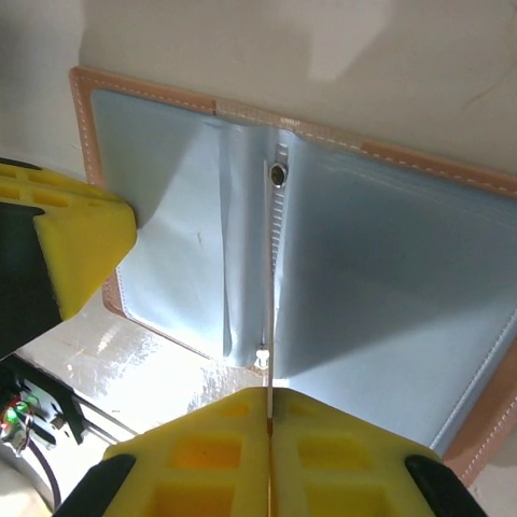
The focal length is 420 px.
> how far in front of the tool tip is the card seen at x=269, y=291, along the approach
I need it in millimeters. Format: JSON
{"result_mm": 45}
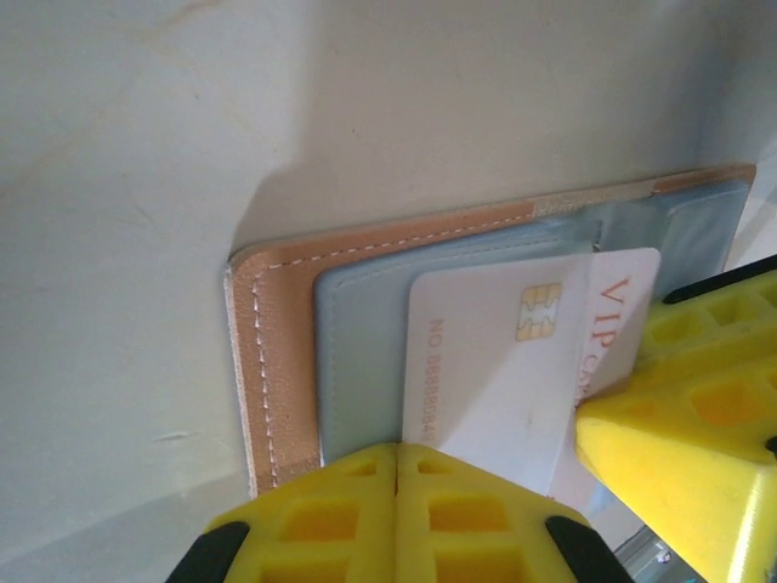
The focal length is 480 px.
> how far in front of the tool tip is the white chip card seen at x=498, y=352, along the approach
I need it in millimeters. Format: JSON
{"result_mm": 7}
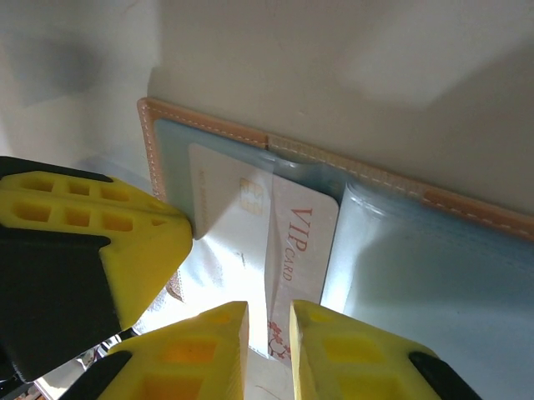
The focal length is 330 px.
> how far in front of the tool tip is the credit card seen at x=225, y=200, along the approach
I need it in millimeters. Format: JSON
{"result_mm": 30}
